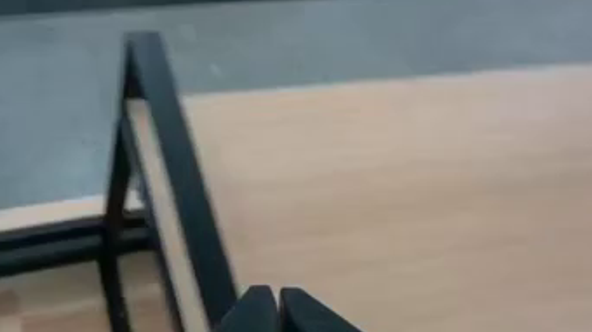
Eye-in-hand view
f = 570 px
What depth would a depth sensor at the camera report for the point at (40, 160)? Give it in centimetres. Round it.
about 128 cm

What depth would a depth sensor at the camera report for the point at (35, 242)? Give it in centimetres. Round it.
about 33 cm

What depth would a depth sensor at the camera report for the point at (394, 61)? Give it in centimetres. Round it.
about 172 cm

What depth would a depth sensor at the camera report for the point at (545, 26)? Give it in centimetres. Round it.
about 206 cm

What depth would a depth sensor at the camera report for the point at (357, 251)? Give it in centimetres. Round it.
about 22 cm

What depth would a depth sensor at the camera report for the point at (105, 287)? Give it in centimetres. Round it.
about 33 cm

